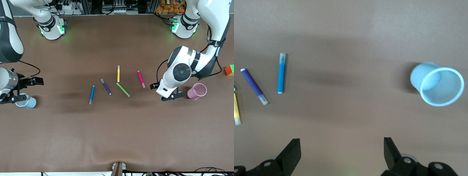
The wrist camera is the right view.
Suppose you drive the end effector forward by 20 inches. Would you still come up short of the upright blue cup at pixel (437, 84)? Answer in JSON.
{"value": false}
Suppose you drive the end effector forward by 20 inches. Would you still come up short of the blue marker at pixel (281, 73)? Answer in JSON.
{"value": false}
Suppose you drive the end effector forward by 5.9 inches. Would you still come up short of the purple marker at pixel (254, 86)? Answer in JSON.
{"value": true}
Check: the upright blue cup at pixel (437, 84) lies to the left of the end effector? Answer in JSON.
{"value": false}
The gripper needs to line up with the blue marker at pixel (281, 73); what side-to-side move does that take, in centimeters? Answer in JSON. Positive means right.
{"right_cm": -20.3}
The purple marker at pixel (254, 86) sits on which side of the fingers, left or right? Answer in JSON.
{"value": "left"}
